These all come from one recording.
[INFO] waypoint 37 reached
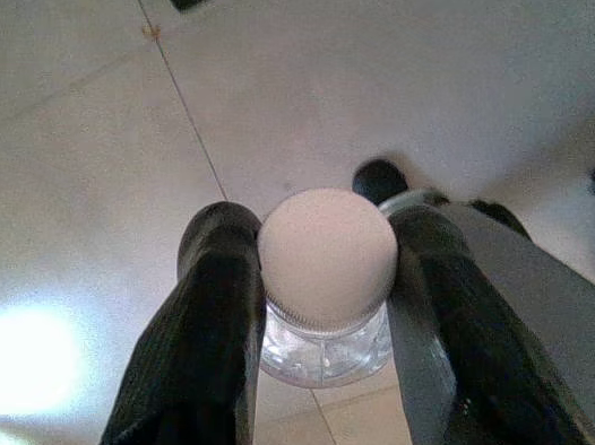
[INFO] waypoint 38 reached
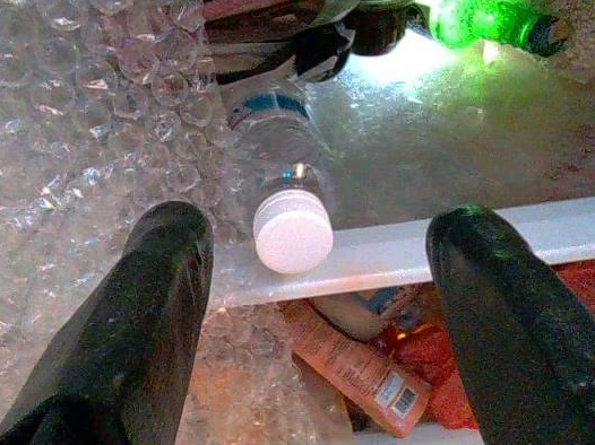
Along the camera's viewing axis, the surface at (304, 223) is 17 cm out.
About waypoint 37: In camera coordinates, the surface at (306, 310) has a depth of 8 cm.
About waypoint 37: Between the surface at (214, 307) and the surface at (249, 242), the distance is 2 cm.
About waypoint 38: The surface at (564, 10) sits 37 cm from the camera.
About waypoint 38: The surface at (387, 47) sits 44 cm from the camera.
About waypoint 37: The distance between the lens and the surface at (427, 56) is 58 cm.
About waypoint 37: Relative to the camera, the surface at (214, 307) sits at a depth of 7 cm.
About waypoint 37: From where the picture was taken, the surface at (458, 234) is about 9 cm away.
